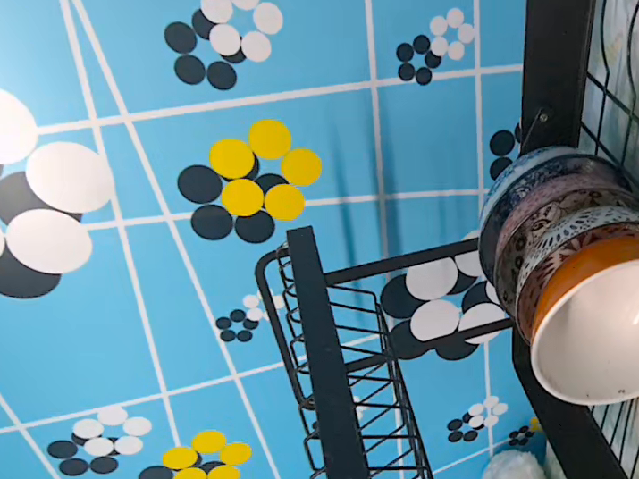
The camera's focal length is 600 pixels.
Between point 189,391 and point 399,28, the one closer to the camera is point 399,28.
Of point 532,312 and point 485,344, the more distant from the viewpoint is point 485,344.
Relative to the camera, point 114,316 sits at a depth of 59.7 centimeters.
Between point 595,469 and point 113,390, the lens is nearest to point 595,469.
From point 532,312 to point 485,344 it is 36.4 centimeters.
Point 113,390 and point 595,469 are 46.2 centimeters apart.
